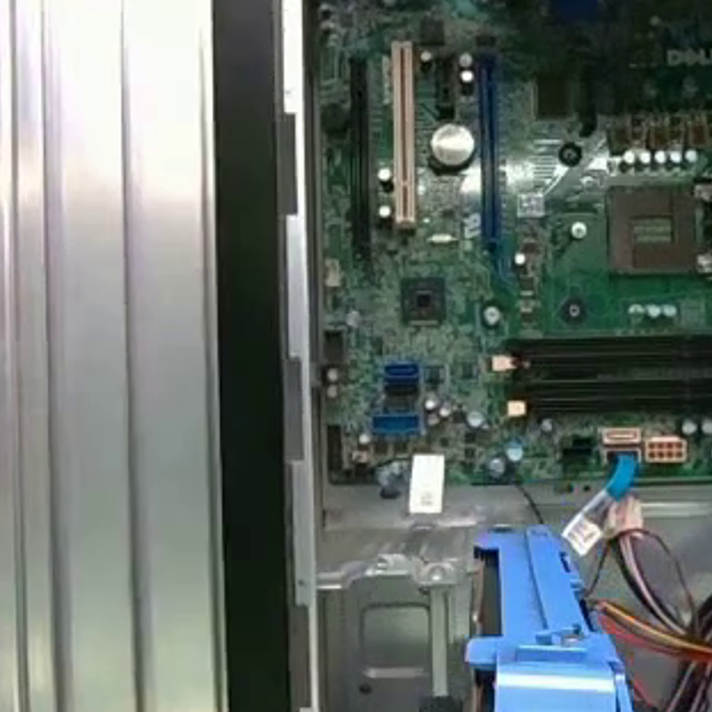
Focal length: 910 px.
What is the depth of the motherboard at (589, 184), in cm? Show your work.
Physical size ≈ 22.5 cm
Opposite edges: (587, 10), (593, 477)
Size in pixels = √((593 − 587)² + (477 − 10)²) = 467 px
Depth = focal length × physical size / size in pixels = 910 × 22.5 / 467 = 43.8 cm
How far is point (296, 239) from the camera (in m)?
0.283
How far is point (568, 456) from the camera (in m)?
0.427
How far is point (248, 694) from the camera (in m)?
0.272
